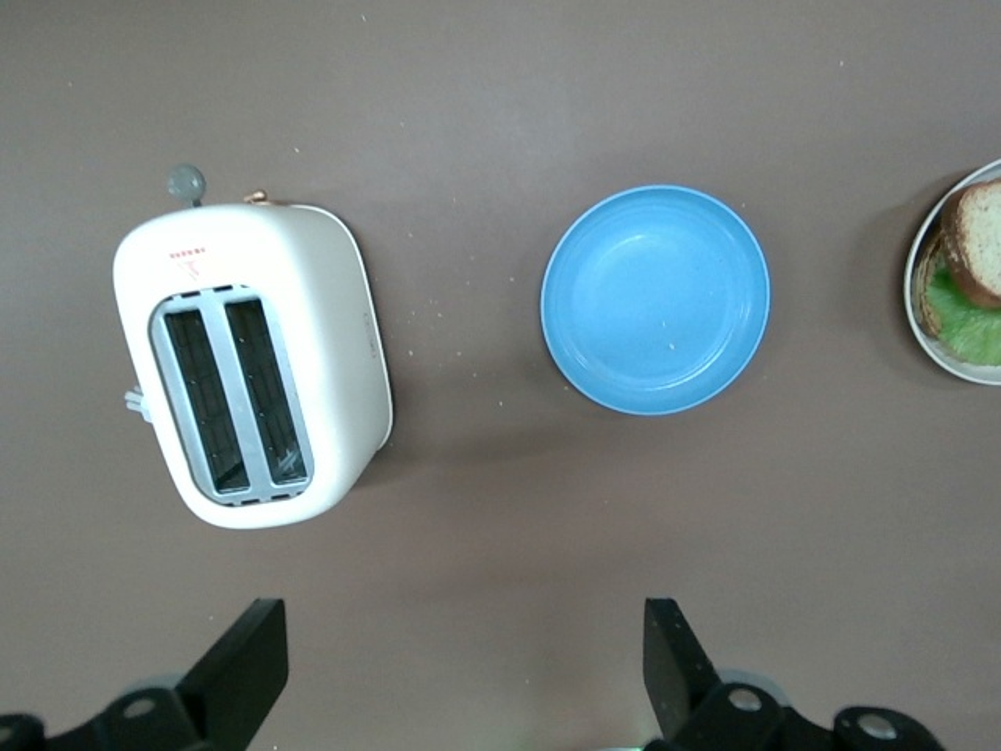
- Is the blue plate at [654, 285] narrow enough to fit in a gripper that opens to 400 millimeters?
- yes
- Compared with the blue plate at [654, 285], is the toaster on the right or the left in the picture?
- left
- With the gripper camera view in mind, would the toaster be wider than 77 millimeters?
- yes
